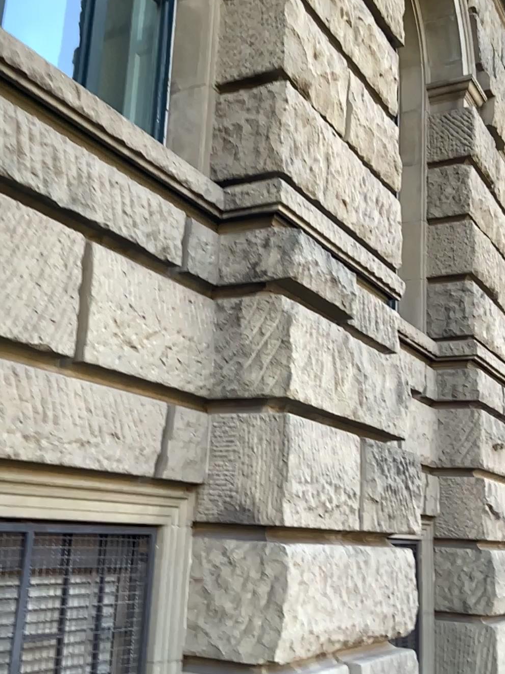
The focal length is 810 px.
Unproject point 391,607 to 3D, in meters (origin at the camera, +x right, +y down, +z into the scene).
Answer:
(0.69, 1.34, 4.06)

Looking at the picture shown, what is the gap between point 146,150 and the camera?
3.19 m

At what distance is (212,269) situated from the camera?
11.5 ft

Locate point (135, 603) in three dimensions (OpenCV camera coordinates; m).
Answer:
(-0.45, 1.03, 3.20)

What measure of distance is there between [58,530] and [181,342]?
87 cm

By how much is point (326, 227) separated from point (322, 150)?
1.31 ft

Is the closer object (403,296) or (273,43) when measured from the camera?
(273,43)

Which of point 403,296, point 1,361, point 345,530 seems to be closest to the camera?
point 1,361

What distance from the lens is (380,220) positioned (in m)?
4.61

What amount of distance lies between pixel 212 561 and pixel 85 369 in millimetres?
952

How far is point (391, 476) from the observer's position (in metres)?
4.21

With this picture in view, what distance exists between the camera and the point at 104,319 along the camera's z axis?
294 centimetres

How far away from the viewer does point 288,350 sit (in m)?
3.45

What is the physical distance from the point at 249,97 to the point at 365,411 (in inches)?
63.5

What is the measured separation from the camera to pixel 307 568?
3403mm

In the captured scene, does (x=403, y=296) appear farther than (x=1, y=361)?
Yes

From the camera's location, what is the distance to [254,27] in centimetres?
381

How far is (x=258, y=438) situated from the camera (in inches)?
128

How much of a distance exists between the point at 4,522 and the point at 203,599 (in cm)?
89

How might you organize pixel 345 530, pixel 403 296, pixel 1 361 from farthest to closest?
pixel 403 296, pixel 345 530, pixel 1 361

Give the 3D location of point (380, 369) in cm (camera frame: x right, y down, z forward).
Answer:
(68, 17, 431)

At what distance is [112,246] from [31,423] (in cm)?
75
